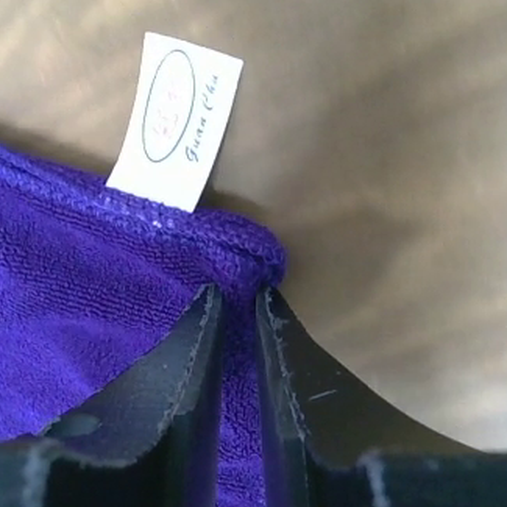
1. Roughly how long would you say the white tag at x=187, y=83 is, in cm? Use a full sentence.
A ruler laid along the white tag at x=187, y=83 would read about 4.0cm.
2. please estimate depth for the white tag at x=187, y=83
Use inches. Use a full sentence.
The camera is separated from the white tag at x=187, y=83 by 5.6in.
